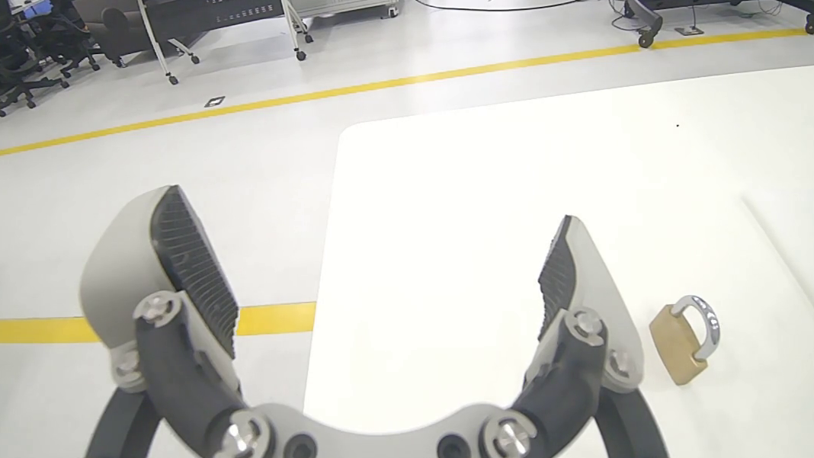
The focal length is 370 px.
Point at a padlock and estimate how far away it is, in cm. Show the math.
Location: (685, 345)
Edge pixels: (672, 305), (705, 368)
Size in the image = sqrt((705 - 672)^2 + (368 - 305)^2) = 71 px
Real size ≈ 4.3 cm
Depth = focal length * real size / size in the image = 370 * 4.3 / 71 = 22.4 cm
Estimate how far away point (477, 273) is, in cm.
32.5
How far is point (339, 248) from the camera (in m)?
0.371
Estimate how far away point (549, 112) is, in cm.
47.0
